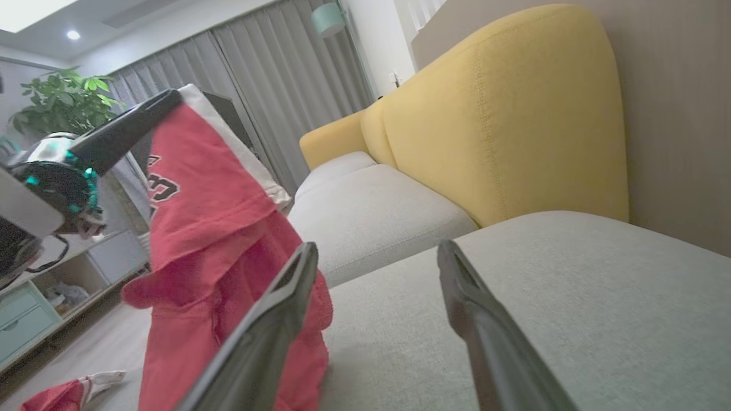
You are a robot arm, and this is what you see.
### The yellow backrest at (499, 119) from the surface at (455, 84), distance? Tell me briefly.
The yellow backrest at (499, 119) and the surface at (455, 84) sit about 0.12 metres from each other.

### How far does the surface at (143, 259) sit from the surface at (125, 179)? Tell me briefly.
Taking depth into account, the surface at (125, 179) and the surface at (143, 259) are 1.03 metres apart.

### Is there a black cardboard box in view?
No.

